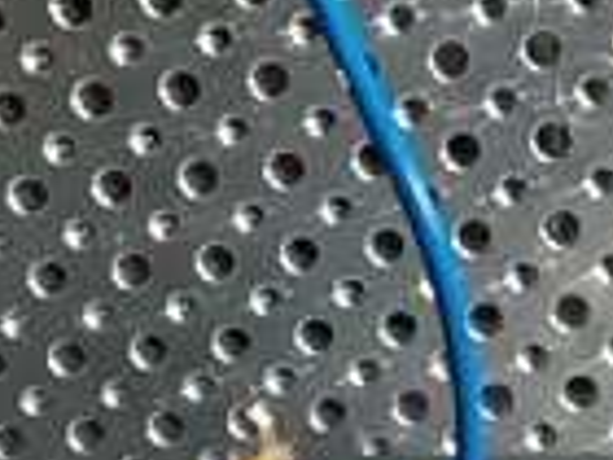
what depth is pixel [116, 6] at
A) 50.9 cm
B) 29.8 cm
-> B
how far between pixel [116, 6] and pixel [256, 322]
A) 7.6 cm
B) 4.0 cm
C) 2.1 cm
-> A
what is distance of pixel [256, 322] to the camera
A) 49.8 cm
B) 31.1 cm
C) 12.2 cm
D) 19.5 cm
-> B
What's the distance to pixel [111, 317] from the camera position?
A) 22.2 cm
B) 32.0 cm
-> B
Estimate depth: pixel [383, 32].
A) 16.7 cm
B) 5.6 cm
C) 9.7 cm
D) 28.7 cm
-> D
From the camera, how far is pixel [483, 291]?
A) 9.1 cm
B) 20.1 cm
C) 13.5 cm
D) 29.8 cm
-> D
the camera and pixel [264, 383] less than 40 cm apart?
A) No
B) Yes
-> B
